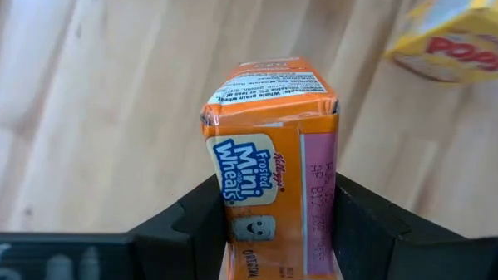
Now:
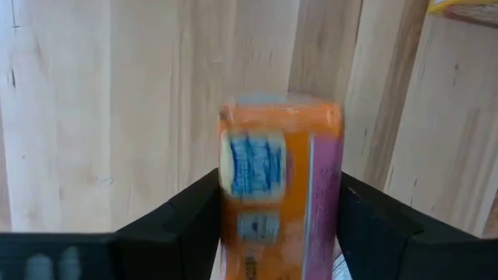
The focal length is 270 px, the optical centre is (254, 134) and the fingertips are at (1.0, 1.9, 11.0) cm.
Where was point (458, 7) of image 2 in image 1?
[398, 56]
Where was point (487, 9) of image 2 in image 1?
[414, 60]
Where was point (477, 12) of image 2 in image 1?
[410, 62]
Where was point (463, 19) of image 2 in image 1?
[403, 66]
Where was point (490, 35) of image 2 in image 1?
[418, 81]
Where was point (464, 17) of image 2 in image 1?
[403, 64]
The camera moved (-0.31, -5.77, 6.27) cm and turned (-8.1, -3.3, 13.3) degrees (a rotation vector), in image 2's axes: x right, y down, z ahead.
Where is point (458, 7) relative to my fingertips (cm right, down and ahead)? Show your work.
Match in image 1: (398, 56)
Lens distortion: small
With the camera's turn undone = (398, 56) rotated by (8.1, 3.3, -13.3) degrees = (400, -27)
Disparity in x = 400 − 458 = -58 px
Pixels from centre = 400 − 254 = 146 px
Depth = (focal length × move right − pixels from centre × move ahead) / disparity = (270 × (-0.31) − 146 × 6.27) / (-58) = (-83.7 − 915.42) / (-58) = -999.12 / (-58) = 17.2 cm
Right of the camera ≈ 13.2 cm
Down from the camera ≈ -8.2 cm
Offset = (right, down, depth) − fingertips = (13.2, -8.2, 17.2) − (1.0, 1.9, 11.0) = (12.2, -10.1, 6.2) cm
Between the fingers? no
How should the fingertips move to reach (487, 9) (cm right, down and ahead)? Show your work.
Match in image 1: (414, 60)
Lens distortion: small
With the camera's turn undone = (414, 60) rotated by (8.1, 3.3, -13.3) degrees = (418, -28)
Disparity in x = 418 − 487 = -69 px
Pixels from centre = 418 − 254 = 164 px
Depth = (focal length × move right − pixels from centre × move ahead) / disparity = (270 × (-0.31) − 164 × 6.27) / (-69) = (-83.7 − 1028.28) / (-69) = -1111.98 / (-69) = 16.1 cm
Right of the camera ≈ 14.1 cm
Down from the camera ≈ -7.6 cm
Offset = (right, down, depth) − fingertips = (14.1, -7.6, 16.1) − (1.0, 1.9, 11.0) = (13.1, -9.5, 5.1) cm
Between the fingers? no
